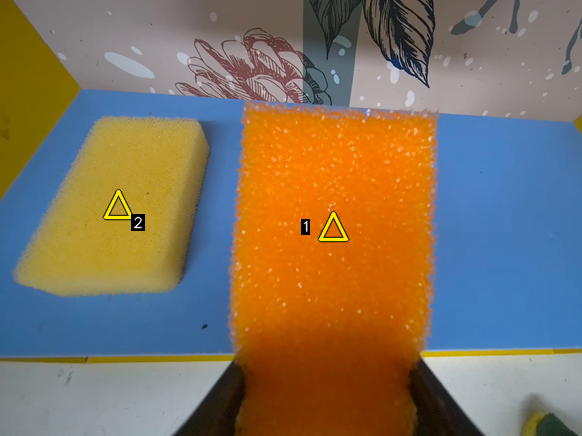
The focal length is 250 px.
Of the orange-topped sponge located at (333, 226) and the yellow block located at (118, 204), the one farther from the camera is the yellow block.
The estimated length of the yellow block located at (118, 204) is 11.6 cm.
